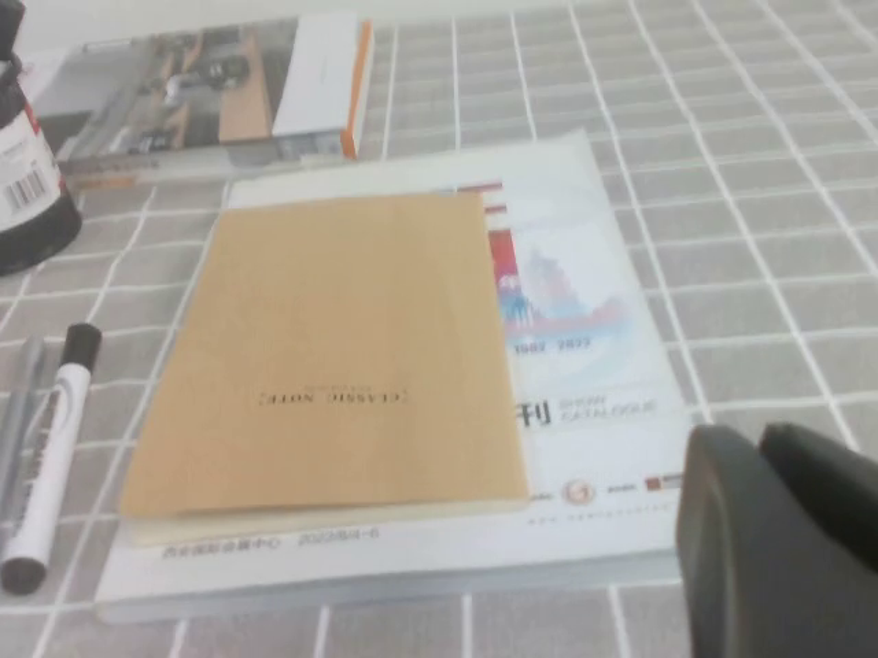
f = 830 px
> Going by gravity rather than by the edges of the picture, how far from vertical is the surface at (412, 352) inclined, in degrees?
86 deg
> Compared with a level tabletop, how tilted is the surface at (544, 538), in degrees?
1 deg
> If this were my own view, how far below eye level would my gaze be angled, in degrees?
39 deg
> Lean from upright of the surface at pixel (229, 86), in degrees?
89 deg
